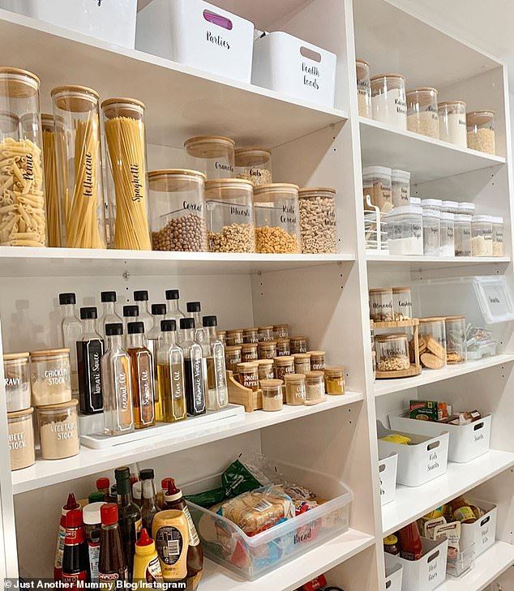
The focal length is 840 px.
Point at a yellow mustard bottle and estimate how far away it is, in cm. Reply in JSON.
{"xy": [172, 544], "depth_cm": 181.8}
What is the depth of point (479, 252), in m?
2.690
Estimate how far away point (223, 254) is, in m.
1.867
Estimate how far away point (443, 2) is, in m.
2.472
